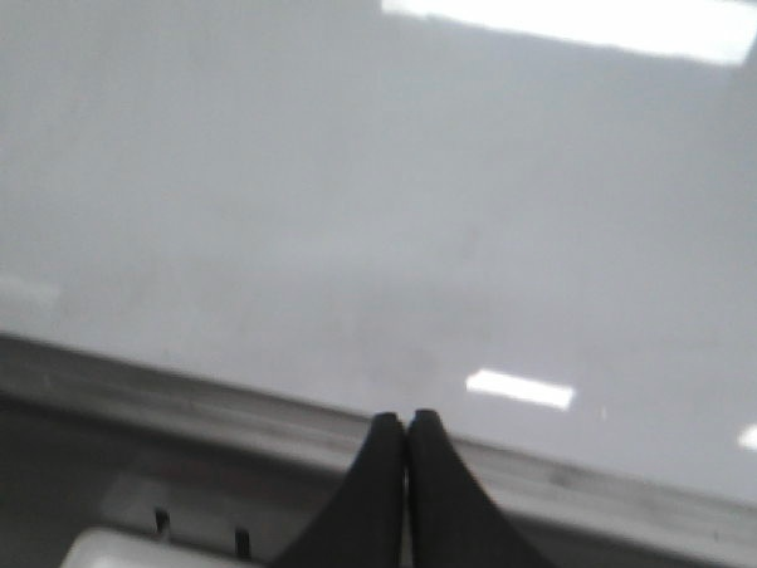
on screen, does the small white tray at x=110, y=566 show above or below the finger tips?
The small white tray at x=110, y=566 appears below the finger tips in the photo.
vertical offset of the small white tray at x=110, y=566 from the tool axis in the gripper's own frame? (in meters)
Shift 0.164m down.
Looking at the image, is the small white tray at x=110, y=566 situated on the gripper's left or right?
From what I can see, left.
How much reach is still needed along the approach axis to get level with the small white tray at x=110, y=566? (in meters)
0.141m or so.
